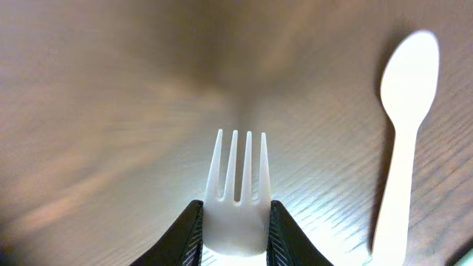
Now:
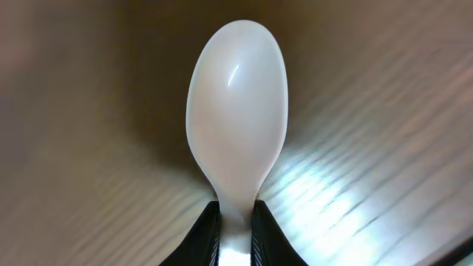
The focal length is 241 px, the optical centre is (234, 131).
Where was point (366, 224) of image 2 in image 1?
[458, 186]
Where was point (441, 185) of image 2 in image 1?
out of view
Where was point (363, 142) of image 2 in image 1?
[460, 134]
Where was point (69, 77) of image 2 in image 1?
[305, 82]
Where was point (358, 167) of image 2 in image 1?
[455, 148]
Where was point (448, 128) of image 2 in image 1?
out of view
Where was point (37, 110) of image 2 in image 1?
[278, 98]
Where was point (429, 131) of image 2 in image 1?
out of view
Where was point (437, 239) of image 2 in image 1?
out of view
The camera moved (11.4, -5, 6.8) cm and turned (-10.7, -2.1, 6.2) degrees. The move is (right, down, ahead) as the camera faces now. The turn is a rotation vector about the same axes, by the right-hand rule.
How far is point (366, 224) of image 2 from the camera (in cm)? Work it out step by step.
In image 1: (458, 186)
Lens distortion: small
Without the rotation = (458, 186) rotated by (10.7, 2.1, -6.2) degrees = (474, 116)
Disparity in x = 474 - 366 = 108 px
Pixels from centre = 474 - 234 = 240 px
Depth = (focal length · move right - pixels from centre · move ahead) / disparity = (241 · 11.4 - 240 · 6.8) / 108 = (2747.4 - 1632) / 108 = 1115.4 / 108 = 10.3 cm
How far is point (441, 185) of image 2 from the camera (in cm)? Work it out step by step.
In image 1: out of view, so can't triangulate
Estimated depth ≈ 9.3 cm
